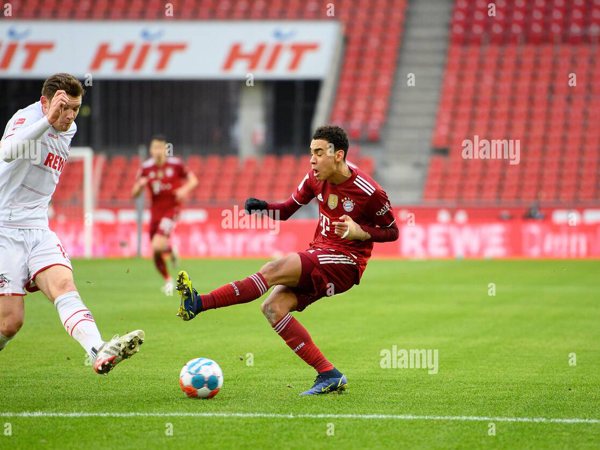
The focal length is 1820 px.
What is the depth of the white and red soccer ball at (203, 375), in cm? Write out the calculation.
Edge pixels: (178, 378), (223, 378)
True span ~ 31.3 cm
Span in the image = 223 - 178 = 45 px
Distance from the camera = focal length * true span / span in the image = 1820 * 31.3 / 45 = 1265.9 cm
